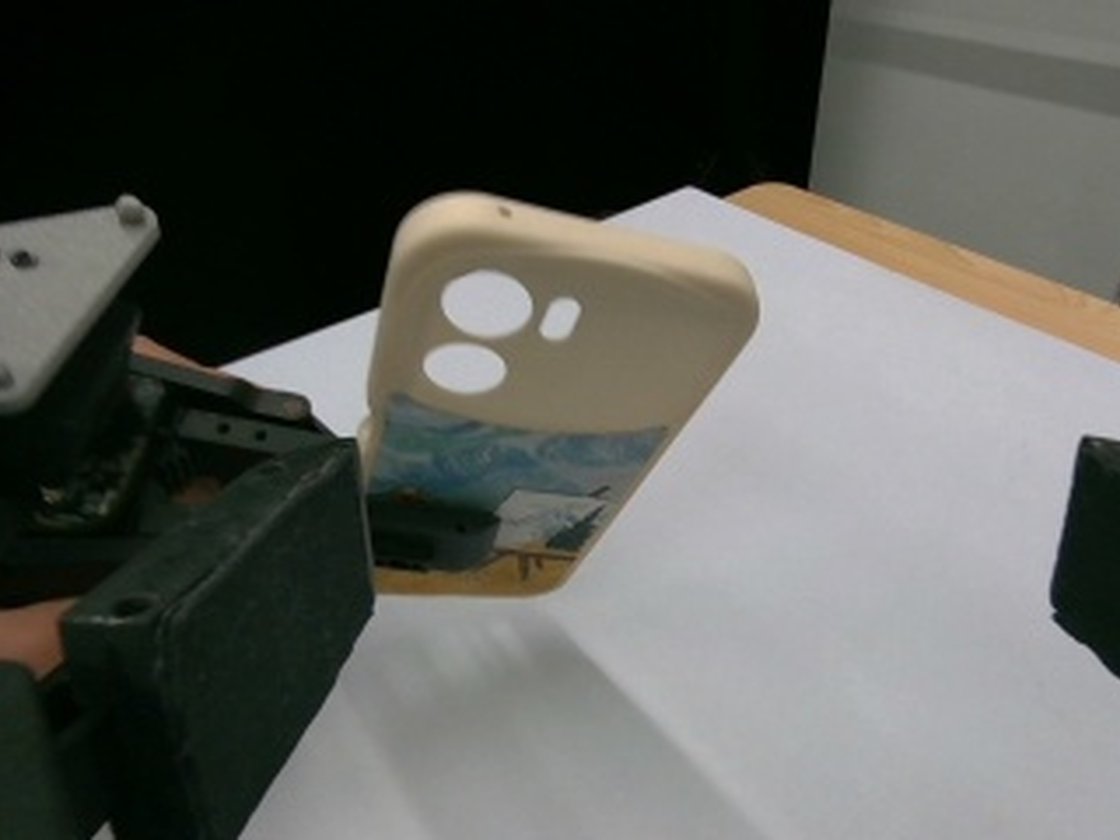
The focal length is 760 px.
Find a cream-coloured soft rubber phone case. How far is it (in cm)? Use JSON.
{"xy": [519, 351], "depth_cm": 17.0}
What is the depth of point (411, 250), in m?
0.14
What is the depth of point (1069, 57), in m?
1.30
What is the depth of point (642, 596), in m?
0.31
